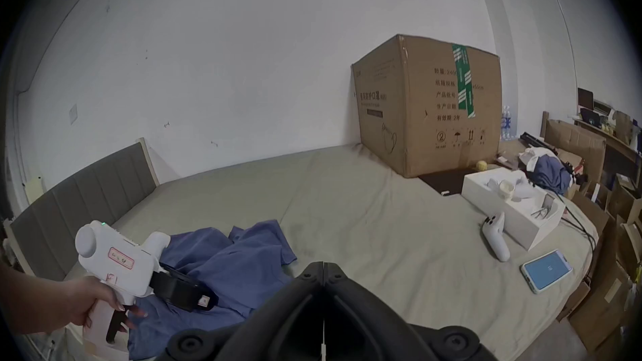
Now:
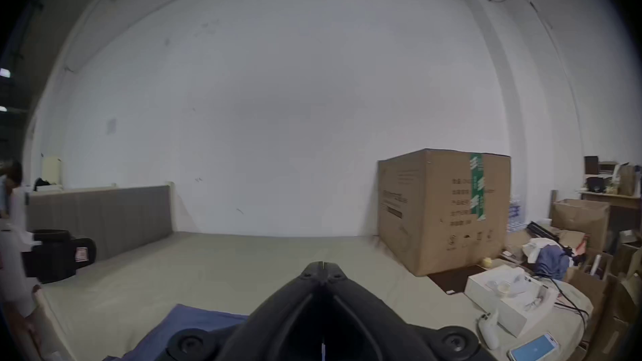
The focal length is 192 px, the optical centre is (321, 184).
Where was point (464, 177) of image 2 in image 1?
[447, 67]
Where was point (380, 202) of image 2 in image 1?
[359, 106]
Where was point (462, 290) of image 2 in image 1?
[459, 192]
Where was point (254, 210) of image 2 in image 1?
[228, 139]
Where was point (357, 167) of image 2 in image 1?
[329, 73]
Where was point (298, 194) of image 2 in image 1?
[270, 111]
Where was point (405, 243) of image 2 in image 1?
[389, 144]
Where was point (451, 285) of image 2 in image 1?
[446, 186]
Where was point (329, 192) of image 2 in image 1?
[302, 104]
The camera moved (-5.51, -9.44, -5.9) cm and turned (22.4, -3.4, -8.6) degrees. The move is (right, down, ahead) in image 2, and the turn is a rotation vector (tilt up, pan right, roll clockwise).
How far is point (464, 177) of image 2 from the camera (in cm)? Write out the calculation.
Match in image 1: (447, 67)
Lens distortion: too large to triangulate
Depth by eye: about 62.2 cm
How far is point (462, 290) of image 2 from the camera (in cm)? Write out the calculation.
Match in image 1: (459, 192)
Lens distortion: too large to triangulate
Depth by eye: about 47.6 cm
